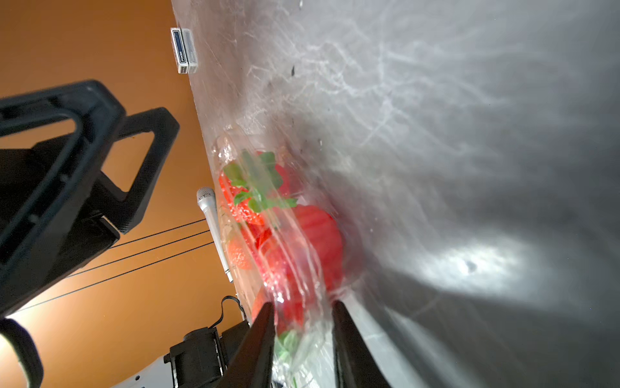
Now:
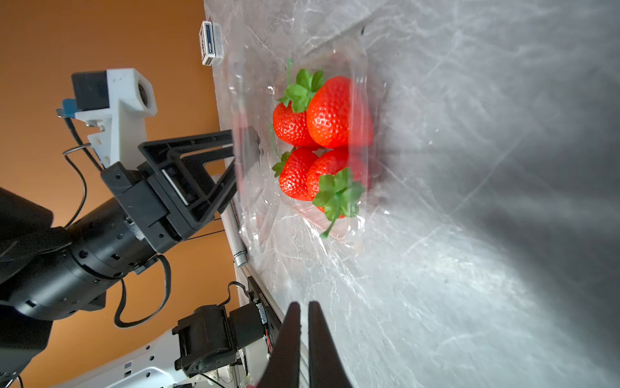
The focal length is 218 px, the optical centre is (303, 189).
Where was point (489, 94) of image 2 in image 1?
[427, 197]
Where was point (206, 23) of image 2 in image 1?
[175, 30]
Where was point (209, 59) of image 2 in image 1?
[183, 68]
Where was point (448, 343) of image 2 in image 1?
out of view
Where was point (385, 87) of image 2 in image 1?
[321, 146]
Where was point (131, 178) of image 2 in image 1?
moved
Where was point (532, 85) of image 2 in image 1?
[479, 204]
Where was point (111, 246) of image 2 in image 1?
moved
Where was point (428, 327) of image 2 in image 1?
out of view
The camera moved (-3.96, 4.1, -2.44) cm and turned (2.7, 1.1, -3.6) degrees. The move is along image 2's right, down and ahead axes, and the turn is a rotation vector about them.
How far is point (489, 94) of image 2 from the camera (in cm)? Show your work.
In image 1: (427, 197)
Lens distortion: small, but non-square pixels can throw off triangulation
Depth by eye: about 8.4 cm
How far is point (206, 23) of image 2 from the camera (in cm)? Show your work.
In image 1: (175, 30)
Lens distortion: small, but non-square pixels can throw off triangulation
Depth by eye: about 47.7 cm
